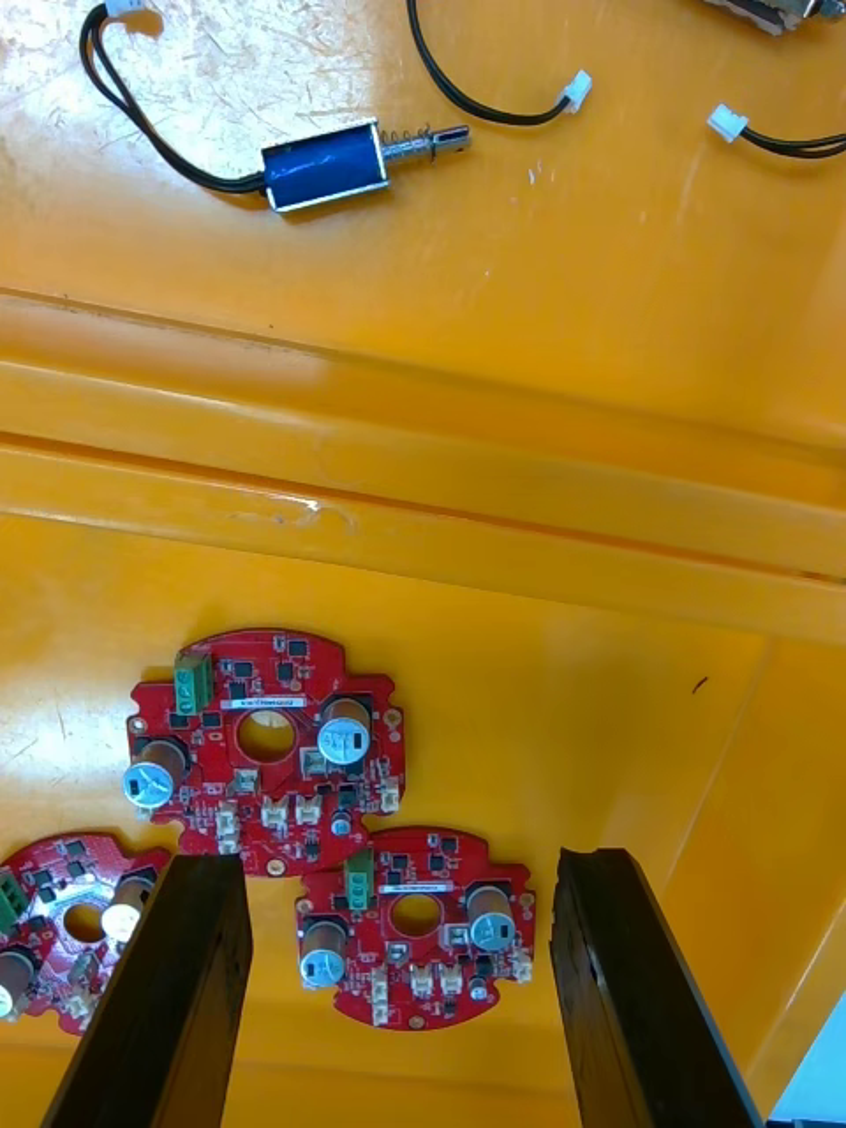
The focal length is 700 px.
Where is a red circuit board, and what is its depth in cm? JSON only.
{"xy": [445, 868], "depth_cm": 25.7}
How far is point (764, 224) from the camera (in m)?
0.185
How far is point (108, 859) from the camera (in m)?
0.253
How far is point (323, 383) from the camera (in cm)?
17.0
